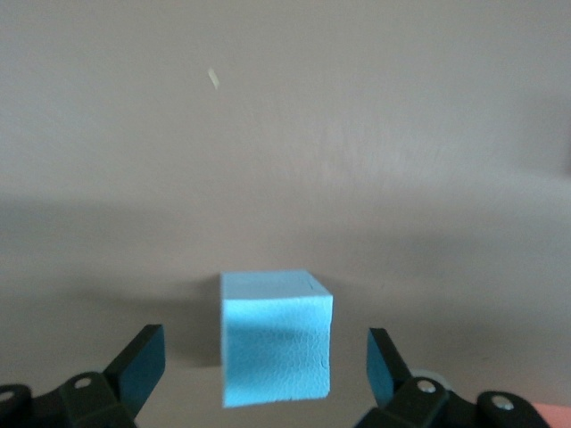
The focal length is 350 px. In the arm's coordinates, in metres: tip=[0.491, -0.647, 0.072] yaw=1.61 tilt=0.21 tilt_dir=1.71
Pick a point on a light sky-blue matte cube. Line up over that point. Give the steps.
Light sky-blue matte cube: pixel (277, 336)
Spot straight below the gripper: (264, 343)
Error right in the picture ≈ 0.006 m
Error up in the picture ≈ 0.003 m
Picture right, in the arm's axes = (cos(yaw), sin(yaw)) = (cos(1.61), sin(1.61)) = (-0.039, 0.999)
Picture up, in the arm's axes = (-sin(yaw), cos(yaw)) = (-0.999, -0.039)
Move = error right × picture right + error up × picture up = 0.006 × (-0.039, 0.999) + 0.003 × (-0.999, -0.039) = (-0.003, 0.006) m
New position = tip + move = (0.491, -0.647) + (-0.003, 0.006) = (0.488, -0.641) m
Length of the move = √((-0.003)² + 0.006²) = 0.007 m
Lined up already (within 0.02 m)? 0.007 < 0.02, so yes
